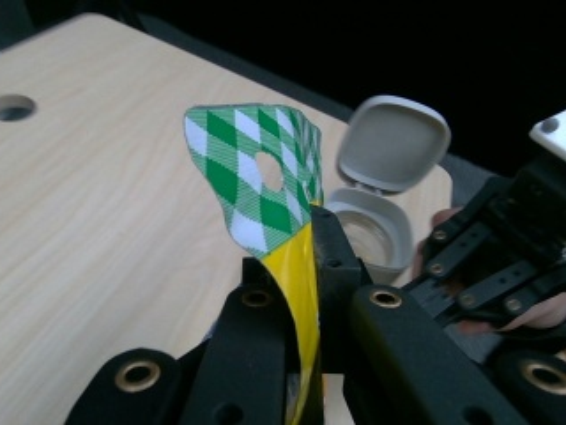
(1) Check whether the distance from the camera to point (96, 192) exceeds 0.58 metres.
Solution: no
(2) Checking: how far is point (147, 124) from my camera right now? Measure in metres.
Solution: 0.450 metres
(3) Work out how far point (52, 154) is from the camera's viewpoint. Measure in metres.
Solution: 0.383 metres
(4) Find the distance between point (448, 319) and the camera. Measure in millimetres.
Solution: 198 millimetres
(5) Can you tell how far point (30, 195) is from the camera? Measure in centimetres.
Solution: 34.6 centimetres
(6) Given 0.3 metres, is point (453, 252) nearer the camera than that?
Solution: yes
